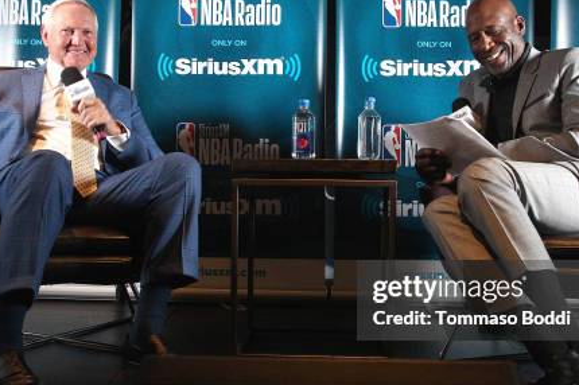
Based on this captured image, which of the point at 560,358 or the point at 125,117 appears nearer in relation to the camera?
the point at 560,358

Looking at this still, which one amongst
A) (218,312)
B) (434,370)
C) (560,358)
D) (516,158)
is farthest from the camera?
(218,312)

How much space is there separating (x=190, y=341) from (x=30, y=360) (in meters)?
0.56

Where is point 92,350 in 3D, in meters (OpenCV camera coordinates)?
(-0.65, 0.52, 2.30)

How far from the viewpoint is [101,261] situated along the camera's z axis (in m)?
2.01

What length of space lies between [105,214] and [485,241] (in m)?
1.11

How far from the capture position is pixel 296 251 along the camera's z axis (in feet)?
10.6

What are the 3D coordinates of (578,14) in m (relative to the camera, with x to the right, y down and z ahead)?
(1.30, -0.80, 3.20)

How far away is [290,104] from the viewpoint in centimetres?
322

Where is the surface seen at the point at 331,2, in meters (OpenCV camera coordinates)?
(0.22, -0.99, 3.67)

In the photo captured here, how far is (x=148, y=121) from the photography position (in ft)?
10.7

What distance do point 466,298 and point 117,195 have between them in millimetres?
1054

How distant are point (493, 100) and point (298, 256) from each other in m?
1.19

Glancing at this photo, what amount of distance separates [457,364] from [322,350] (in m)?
1.52

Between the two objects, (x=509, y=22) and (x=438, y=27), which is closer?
(x=509, y=22)

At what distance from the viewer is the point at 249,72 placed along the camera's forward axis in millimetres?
3231

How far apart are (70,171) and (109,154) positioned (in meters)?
0.38

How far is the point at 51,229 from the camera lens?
6.04 feet

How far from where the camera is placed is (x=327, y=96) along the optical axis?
356 cm

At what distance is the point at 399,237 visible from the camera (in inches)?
127

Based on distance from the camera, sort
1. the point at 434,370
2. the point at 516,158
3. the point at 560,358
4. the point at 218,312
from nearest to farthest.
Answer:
the point at 434,370
the point at 560,358
the point at 516,158
the point at 218,312

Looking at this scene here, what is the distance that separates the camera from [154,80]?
3251 mm

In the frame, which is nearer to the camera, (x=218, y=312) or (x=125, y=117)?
(x=125, y=117)
